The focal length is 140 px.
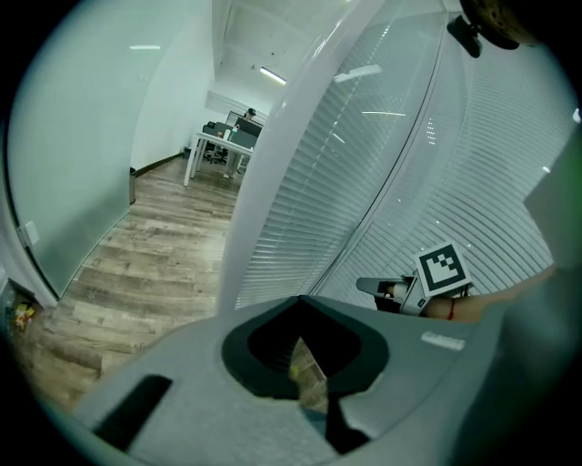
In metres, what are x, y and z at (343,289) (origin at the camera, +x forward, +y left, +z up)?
(0.599, -0.222, -0.280)

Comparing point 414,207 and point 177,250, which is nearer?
point 414,207

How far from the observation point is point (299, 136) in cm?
24.8

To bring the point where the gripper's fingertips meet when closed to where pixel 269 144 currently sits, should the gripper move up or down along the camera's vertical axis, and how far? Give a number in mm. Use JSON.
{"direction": "up", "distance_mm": 224}

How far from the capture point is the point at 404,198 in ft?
1.50

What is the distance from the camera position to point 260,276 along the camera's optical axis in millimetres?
456

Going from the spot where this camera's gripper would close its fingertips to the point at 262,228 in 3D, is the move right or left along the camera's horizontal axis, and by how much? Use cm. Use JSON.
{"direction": "left", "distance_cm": 9.7}

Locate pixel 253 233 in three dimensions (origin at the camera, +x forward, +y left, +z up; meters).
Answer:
(0.332, 0.107, -0.007)

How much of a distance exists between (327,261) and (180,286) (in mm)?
797

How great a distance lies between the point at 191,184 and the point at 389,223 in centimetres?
246.1

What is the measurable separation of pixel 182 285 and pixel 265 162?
79.7cm

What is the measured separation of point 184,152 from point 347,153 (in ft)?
14.51

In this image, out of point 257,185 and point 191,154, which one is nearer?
point 257,185

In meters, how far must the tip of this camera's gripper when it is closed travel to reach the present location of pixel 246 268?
0.32

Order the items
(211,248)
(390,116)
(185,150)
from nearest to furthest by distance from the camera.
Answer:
(390,116) < (211,248) < (185,150)

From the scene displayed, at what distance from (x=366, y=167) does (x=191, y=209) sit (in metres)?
1.58

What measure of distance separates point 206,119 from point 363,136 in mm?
5346

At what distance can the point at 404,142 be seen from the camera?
0.43m

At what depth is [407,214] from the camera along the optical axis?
17.43 inches

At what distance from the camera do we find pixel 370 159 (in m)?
0.41

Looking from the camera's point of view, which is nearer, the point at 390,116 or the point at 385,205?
the point at 390,116

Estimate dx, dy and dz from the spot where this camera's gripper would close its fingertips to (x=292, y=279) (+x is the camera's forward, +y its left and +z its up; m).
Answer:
(0.455, 0.024, -0.157)

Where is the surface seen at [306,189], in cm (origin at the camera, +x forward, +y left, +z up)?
(36.0, -2.7, 11.1)

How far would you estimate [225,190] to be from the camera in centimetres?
218.6

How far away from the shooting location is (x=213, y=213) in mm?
1387

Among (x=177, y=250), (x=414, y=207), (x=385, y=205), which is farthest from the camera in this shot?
(x=177, y=250)

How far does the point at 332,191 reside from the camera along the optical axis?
16.15 inches
